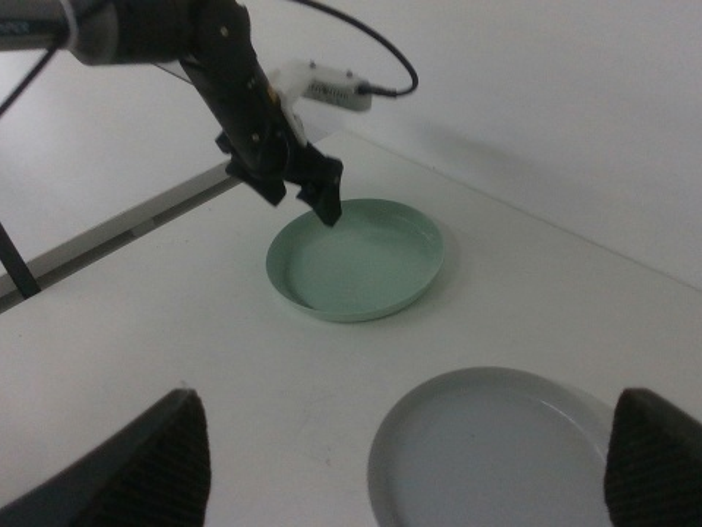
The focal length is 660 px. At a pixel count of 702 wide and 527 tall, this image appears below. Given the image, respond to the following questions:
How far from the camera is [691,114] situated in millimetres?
534

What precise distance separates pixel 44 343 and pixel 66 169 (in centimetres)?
31.8

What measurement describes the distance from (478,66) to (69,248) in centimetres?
49.7

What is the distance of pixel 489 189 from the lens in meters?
0.763

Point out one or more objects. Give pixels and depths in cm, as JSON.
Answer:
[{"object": "green bowl", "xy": [353, 262], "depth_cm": 67.6}, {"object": "grey bowl", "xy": [490, 447], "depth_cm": 51.0}]

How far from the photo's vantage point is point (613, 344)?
0.574m

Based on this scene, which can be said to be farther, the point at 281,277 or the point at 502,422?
the point at 281,277

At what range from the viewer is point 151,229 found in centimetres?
81.1

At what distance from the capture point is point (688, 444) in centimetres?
9.2

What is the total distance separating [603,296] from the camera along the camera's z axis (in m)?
0.618

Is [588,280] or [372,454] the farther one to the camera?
[588,280]

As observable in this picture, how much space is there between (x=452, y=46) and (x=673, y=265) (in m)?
0.313

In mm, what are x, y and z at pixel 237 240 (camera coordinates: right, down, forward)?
(-123, -25, 725)

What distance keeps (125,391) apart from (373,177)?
14.71 inches

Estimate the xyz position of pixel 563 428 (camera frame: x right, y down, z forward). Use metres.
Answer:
(0.167, 0.129, 0.515)

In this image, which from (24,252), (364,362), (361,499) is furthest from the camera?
(24,252)

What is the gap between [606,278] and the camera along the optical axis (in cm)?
63.5

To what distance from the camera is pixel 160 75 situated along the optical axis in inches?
41.84
